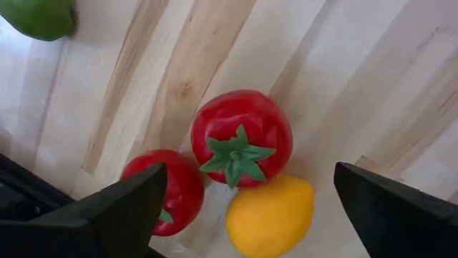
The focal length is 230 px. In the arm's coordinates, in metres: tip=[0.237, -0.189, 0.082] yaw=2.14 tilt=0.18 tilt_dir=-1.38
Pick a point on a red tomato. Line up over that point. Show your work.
Red tomato: pixel (240, 133)
Spot straight below the gripper: (256, 150)
Gap right in the picture ≈ -0.009 m
Gap up in the picture ≈ 0.010 m
Picture right, in the arm's axes = (cos(yaw), sin(yaw)) = (cos(2.14), sin(2.14)) = (-0.539, 0.842)
Picture up, in the arm's axes = (-sin(yaw), cos(yaw)) = (-0.842, -0.539)
Move = gap right * picture right + gap up * picture up = -0.009 * (-0.539, 0.842) + 0.010 * (-0.842, -0.539) = (-0.004, -0.013) m
Target = tip + move = (0.237, -0.189) + (-0.004, -0.013) = (0.233, -0.202) m
Distance to move = sqrt((-0.004)^2 + (-0.013)^2) = 0.014 m
Already lined up (within 0.02 m)? 0.014 < 0.02, so yes
